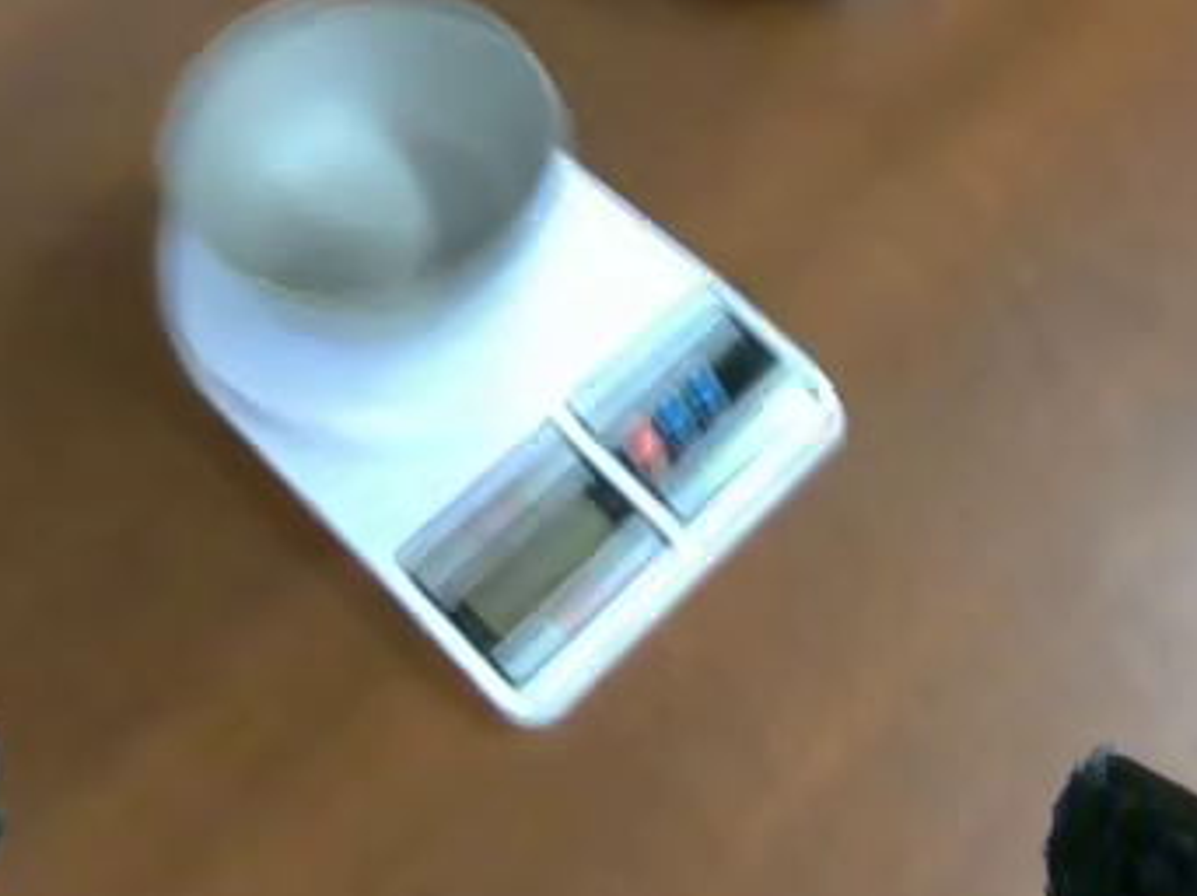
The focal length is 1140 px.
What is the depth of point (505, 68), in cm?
36.7
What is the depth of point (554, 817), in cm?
33.7
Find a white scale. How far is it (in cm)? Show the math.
Position in the image: (544, 442)
Edge pixels: (320, 514), (634, 210)
Apparent size = √((634 − 320)² + (514 − 210)²) = 437 px
True size ≈ 15.3 cm
Distance = focal length × true size / apparent size = 1140 × 15.3 / 437 = 39.9 cm
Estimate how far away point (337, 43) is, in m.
0.38
